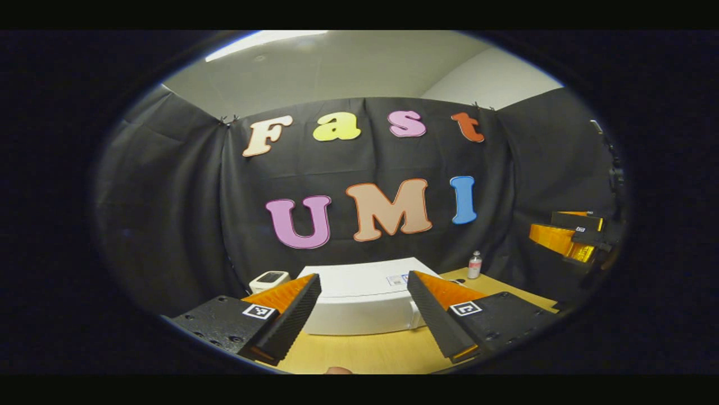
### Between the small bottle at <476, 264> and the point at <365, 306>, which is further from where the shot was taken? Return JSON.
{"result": "small bottle"}

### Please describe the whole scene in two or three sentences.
A wide-angle camera looks past two gripper fingers with orange inner parts and square black-and-white markers towards a light wooden-looking table. A white, box-shaped object stands on the table, with a smaller white object to its left and a small bottle to its right. Behind the table, a black curtain displays large coloured letters spelling "Fast UMI", and another black and orange device is visible at the right.

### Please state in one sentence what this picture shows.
The picture is a fisheye view of a black and orange gripper in front of a white, box-shaped object on a wooden-looking table, with colourful letters on a black curtain behind it.

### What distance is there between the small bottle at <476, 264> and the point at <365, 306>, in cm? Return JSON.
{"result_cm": 60}

